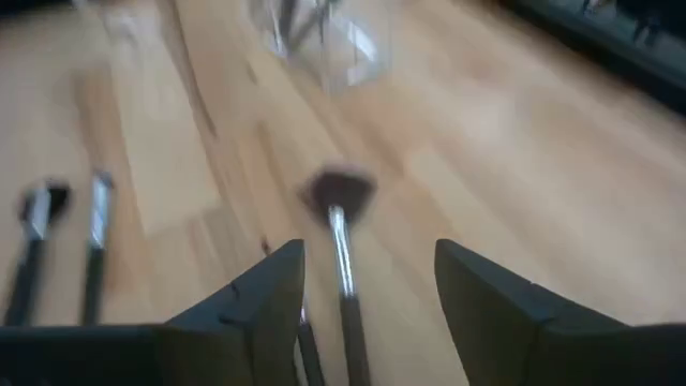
What advance is still needed to bring the fingertips level with the fan-tipped brush at (341,241)? Use a full sentence.
Along the gripper's pointing direction, the fan-tipped brush at (341,241) lies ahead of the fingertips by 52 mm.

Sideways adjustment for the fan-tipped brush at (341,241)? Use a full sentence.
The arm's lateral step to align the jaws with the fan-tipped brush at (341,241) is 10 mm left.

